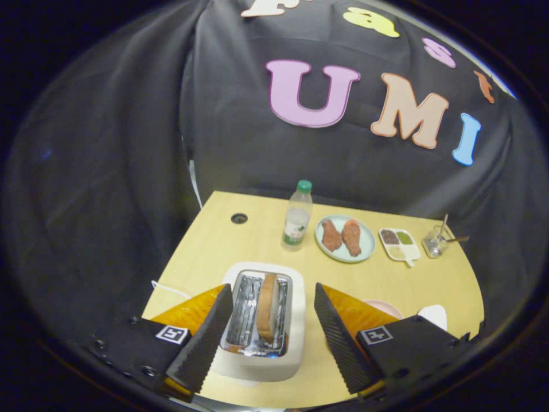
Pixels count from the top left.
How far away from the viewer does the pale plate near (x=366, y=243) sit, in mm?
561 millimeters
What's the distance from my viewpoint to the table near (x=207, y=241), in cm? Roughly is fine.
53 centimeters
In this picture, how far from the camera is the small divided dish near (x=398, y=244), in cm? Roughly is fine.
55 centimeters
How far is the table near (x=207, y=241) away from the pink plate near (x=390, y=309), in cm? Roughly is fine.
56 centimeters
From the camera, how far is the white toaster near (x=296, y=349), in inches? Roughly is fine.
7 inches
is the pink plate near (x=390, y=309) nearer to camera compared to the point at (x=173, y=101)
Yep
